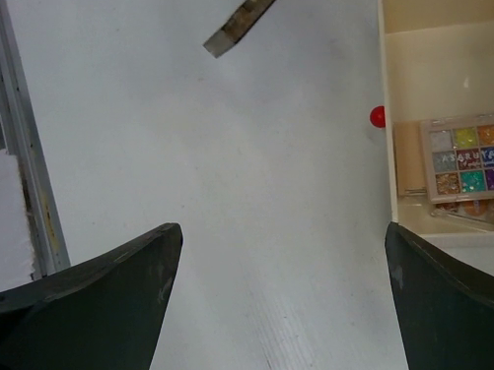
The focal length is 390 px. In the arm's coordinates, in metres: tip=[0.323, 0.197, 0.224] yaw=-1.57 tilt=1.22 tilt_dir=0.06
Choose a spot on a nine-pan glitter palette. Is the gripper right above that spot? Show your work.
Nine-pan glitter palette: at (466, 156)
Spot straight below the gripper: (330, 283)
Error right in the image ≈ 0.116 m
Error up in the image ≈ 0.095 m
Image right, in the arm's axes = (cos(yaw), sin(yaw)) = (cos(-1.57), sin(-1.57)) = (0.001, -1.000)
Image up, in the arm's axes = (-sin(yaw), cos(yaw)) = (1.000, 0.001)
Move = error right × image right + error up × image up = 0.116 × (0.001, -1.000) + 0.095 × (1.000, 0.001) = (0.095, -0.116) m
Goal = tip + move = (0.323, 0.197) + (0.095, -0.116) = (0.418, 0.081) m
Distance to move = √(0.095² + (-0.116)²) = 0.150 m
Lined up (within 0.02 m)? 0.150 ≥ 0.02, so no
